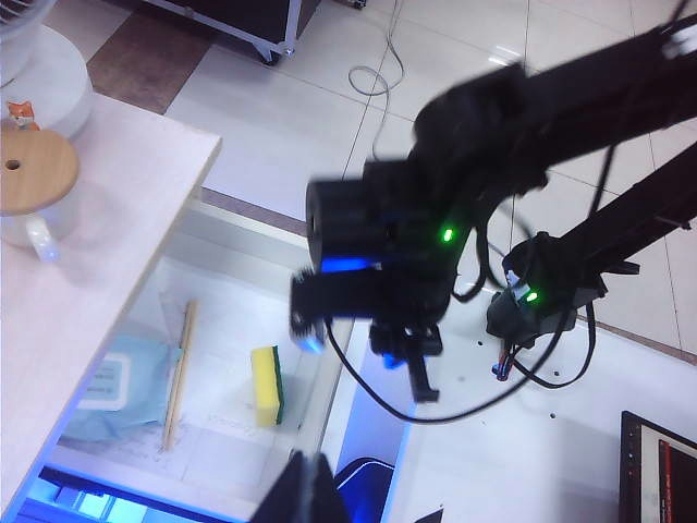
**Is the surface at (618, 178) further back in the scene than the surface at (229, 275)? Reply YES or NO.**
YES

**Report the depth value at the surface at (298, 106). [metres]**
1.76

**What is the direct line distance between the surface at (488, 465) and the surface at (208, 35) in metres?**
1.82

